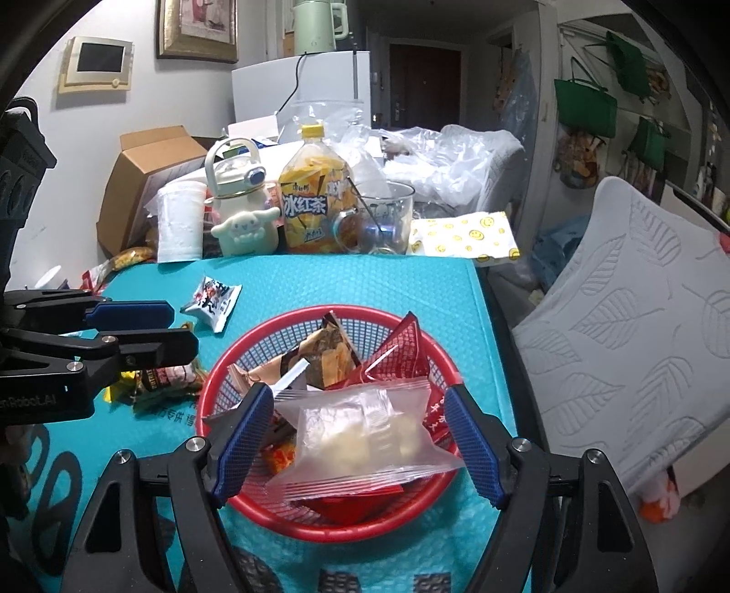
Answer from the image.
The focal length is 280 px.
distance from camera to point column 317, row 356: 0.21 metres
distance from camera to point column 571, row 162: 1.17 metres
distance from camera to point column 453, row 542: 0.13 metres
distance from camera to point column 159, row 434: 0.19 metres
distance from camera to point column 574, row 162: 1.16 metres
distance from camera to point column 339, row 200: 0.34 metres
